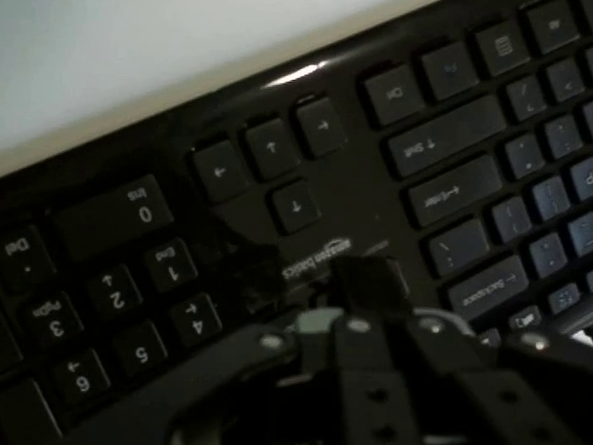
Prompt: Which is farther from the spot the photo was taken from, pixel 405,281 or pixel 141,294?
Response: pixel 405,281

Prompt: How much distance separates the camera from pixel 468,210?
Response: 0.233 meters

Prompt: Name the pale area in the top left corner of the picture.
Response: It's a plain, light-coloured surface, though I can't tell exactly what it is.

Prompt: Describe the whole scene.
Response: A black keyboard lies at an angle and appears upside down, with its number pad on the left and its arrow keys near the middle. Dark mechanical parts, probably the gripper, reach in from the bottom edge. A pale surface fills the upper left.

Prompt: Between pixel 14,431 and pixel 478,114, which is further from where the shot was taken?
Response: pixel 478,114

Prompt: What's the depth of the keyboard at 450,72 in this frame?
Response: 0.227 meters

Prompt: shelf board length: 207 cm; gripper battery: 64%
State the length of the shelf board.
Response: The shelf board is 207 cm long.

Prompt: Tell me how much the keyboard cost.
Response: I can't tell what the keyboard cost from this photo.

